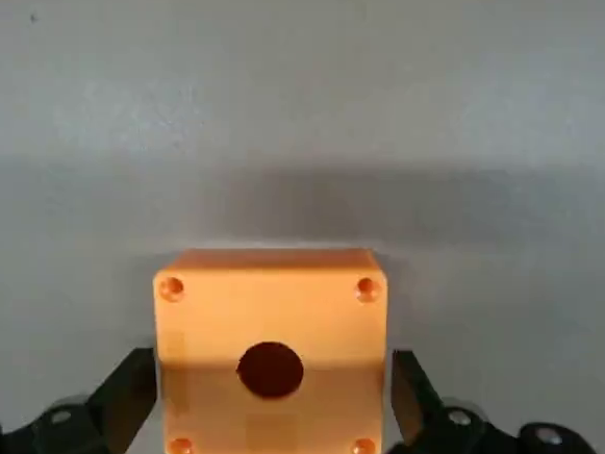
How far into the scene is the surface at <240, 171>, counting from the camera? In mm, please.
I'd say 157 millimeters.
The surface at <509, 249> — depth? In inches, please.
Somewhere near 6.5 inches.
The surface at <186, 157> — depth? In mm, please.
156 millimeters or so.
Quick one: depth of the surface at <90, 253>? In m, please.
Somewhere near 0.161 meters.
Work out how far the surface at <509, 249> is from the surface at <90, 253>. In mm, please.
Around 170 millimeters.
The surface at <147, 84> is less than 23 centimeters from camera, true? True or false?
True
